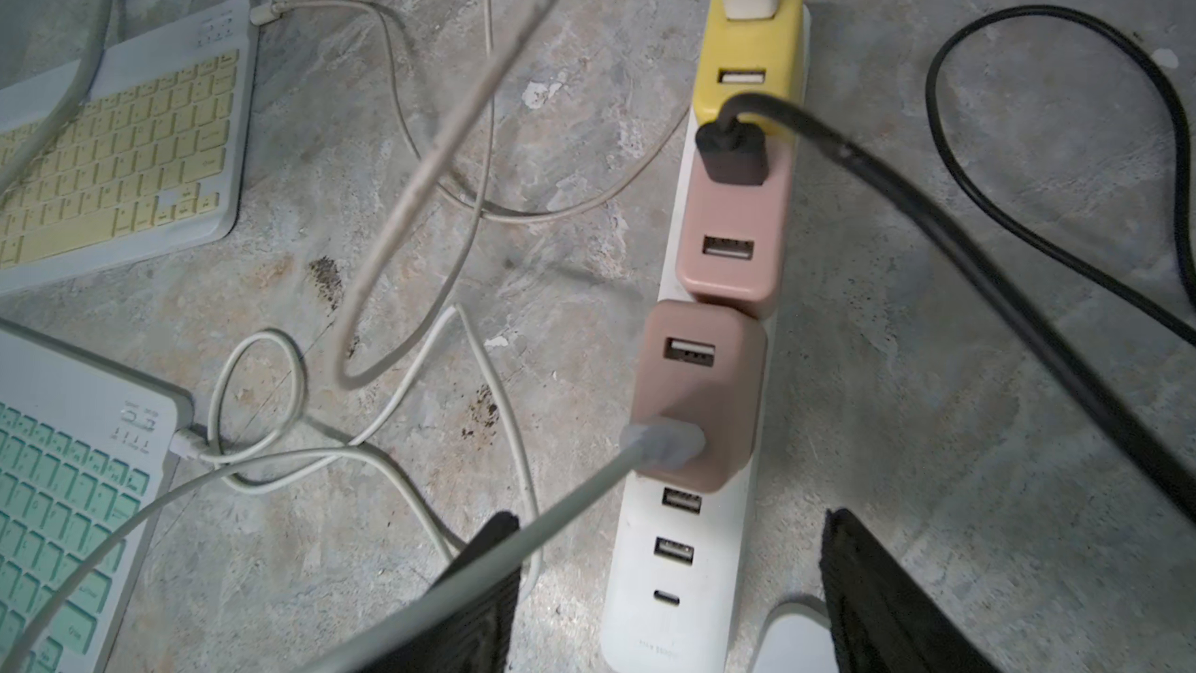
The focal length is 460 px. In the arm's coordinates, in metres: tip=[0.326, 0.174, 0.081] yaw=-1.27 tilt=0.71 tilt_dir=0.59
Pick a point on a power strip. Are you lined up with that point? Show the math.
Power strip: pixel (666, 641)
Where the gripper would land, going straight down: (706, 481)
Error right in the image ≈ -0.013 m
Error up in the image ≈ -0.044 m
Image right, in the arm's axes = (cos(yaw), sin(yaw)) = (cos(-1.27), sin(-1.27)) = (0.296, -0.955)
Image up, in the arm's axes = (-sin(yaw), cos(yaw)) = (0.955, 0.296)
Move = error right × image right + error up × image up = -0.013 × (0.296, -0.955) + (-0.044) × (0.955, 0.296) = (-0.046, -0.001) m
Target = tip + move = (0.326, 0.174) + (-0.046, -0.001) = (0.280, 0.173) m
Length of the move = √((-0.046)² + (-0.001)²) = 0.046 m
Lined up (within 0.02 m)? 0.046 ≥ 0.02, so no
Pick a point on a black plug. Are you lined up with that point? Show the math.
Black plug: pixel (730, 147)
Where the gripper would land, going straight down: (706, 481)
Error right in the image ≈ 0.017 m
Error up in the image ≈ 0.078 m
Image right, in the arm's axes = (cos(yaw), sin(yaw)) = (cos(-1.27), sin(-1.27)) = (0.296, -0.955)
Image up, in the arm's axes = (-sin(yaw), cos(yaw)) = (0.955, 0.296)
Move = error right × image right + error up × image up = 0.017 × (0.296, -0.955) + 0.078 × (0.955, 0.296) = (0.080, 0.007) m
Target = tip + move = (0.326, 0.174) + (0.080, 0.007) = (0.406, 0.181) m
Length of the move = √(0.080² + 0.007²) = 0.080 m
Lined up (within 0.02 m)? 0.080 ≥ 0.02, so no
